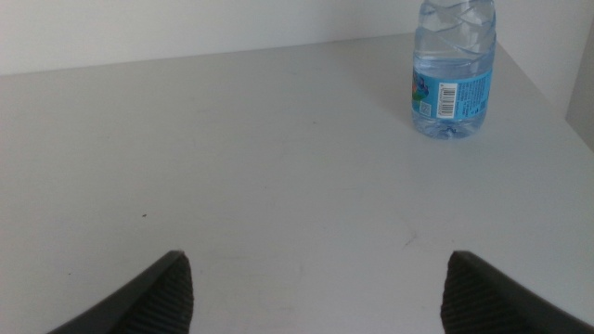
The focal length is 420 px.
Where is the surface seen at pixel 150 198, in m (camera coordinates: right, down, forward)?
(-0.129, 0.028, 0.373)

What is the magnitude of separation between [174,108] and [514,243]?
38.4 cm

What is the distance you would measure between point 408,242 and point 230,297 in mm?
129

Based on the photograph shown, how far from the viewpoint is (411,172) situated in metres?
0.359

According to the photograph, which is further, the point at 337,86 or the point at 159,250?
the point at 337,86

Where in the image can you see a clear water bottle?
(452,69)

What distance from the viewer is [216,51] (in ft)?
2.004

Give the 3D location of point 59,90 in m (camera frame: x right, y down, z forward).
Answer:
(-0.324, -0.104, 0.577)

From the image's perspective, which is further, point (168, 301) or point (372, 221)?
point (372, 221)

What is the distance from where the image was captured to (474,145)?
1.238 feet

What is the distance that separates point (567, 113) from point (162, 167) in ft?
1.981

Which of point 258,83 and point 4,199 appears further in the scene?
point 258,83

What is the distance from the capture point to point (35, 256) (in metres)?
0.331

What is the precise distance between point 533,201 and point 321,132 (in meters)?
0.196

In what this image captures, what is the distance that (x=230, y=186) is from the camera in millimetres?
373

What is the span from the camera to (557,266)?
26.9 cm

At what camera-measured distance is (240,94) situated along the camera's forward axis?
1.672ft

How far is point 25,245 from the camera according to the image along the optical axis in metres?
0.342
